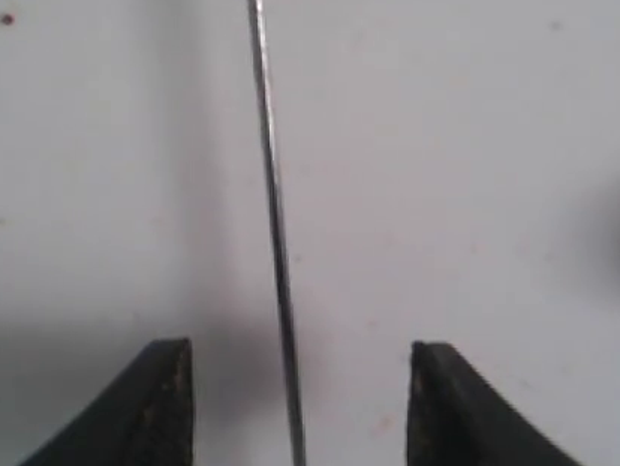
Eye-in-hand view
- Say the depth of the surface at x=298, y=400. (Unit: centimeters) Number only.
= 14.4
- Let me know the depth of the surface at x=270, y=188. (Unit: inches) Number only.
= 5.1
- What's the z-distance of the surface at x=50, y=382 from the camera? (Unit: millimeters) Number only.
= 140
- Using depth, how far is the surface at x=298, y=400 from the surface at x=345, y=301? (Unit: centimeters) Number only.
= 2.2
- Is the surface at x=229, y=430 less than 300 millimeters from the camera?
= yes
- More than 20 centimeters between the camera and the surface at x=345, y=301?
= no
